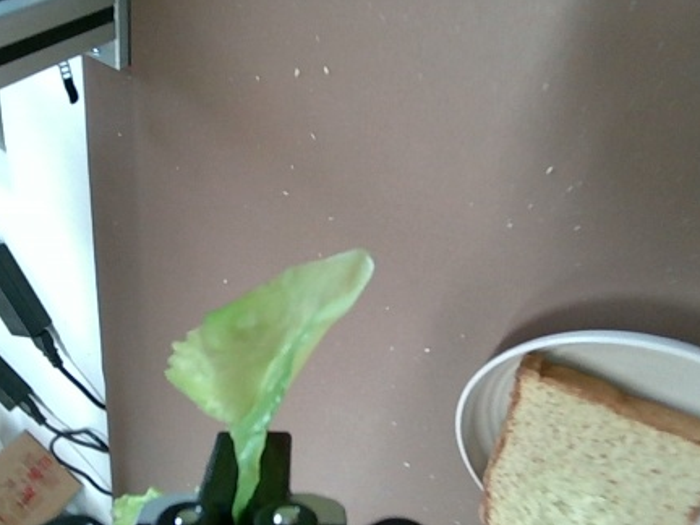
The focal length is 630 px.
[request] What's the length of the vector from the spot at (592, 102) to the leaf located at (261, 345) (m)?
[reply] Just about 0.20 metres.
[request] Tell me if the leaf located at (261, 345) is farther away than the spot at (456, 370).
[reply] no
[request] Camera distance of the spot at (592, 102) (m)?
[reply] Around 0.28 metres.
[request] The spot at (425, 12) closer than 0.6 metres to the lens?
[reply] yes
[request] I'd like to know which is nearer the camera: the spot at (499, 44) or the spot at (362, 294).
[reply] That's the spot at (499, 44).
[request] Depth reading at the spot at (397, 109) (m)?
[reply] Approximately 0.33 metres.
